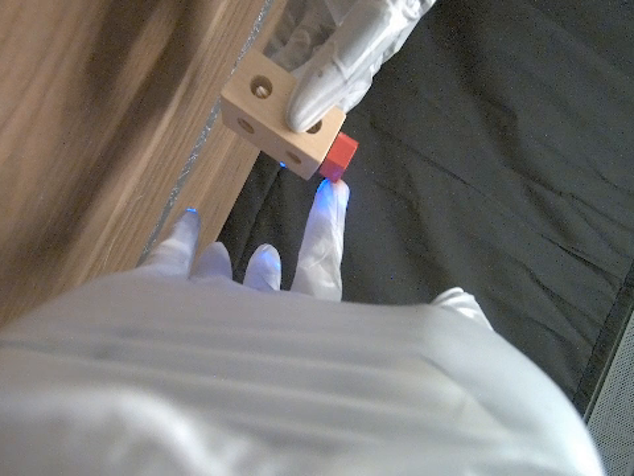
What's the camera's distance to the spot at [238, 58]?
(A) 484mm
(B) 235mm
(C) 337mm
C
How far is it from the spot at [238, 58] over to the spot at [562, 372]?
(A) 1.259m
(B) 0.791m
B
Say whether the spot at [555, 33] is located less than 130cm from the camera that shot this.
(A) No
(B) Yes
B
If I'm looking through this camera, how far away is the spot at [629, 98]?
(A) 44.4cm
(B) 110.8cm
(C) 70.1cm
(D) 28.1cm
C
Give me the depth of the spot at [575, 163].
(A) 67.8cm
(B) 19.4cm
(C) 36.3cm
A
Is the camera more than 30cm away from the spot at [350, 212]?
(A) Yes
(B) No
A
